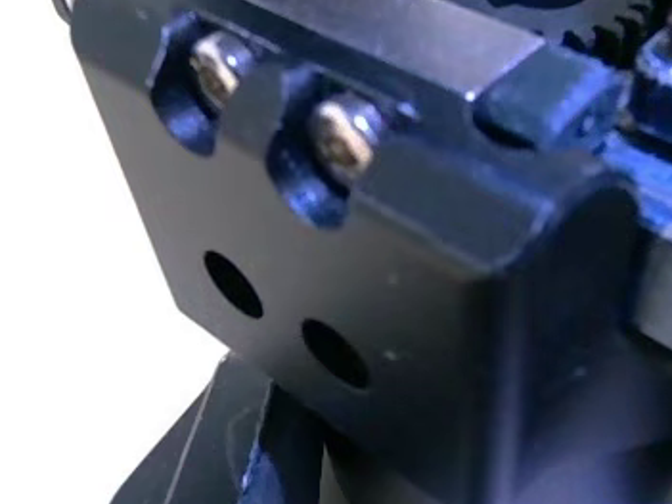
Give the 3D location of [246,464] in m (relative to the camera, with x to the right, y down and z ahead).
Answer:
(-0.008, 0.018, 0.066)

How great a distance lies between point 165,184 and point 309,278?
0.047 ft

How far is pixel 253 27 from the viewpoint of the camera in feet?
0.18

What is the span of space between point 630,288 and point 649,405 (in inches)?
0.53

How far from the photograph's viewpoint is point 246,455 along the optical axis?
67mm

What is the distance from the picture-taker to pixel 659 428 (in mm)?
62

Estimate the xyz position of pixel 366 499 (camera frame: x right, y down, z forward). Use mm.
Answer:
(3, 26, 78)

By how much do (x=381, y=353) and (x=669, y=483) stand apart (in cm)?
4.3

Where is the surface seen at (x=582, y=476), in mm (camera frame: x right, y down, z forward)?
(22, 20, 64)

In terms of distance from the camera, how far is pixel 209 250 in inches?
2.35

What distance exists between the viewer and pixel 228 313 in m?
0.06

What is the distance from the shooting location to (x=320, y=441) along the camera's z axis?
0.08 meters

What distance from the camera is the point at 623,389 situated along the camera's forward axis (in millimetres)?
54

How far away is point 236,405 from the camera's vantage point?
0.235ft

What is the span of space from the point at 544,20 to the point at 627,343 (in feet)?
0.09

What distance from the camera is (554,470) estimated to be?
0.06 m
